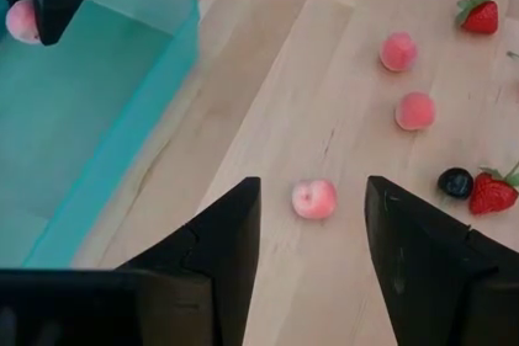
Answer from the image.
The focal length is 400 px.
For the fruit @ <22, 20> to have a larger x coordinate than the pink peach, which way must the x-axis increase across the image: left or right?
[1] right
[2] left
[2]
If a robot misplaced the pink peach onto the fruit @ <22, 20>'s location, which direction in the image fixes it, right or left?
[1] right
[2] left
[1]
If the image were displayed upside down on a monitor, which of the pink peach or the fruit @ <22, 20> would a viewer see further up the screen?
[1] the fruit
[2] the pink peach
[2]
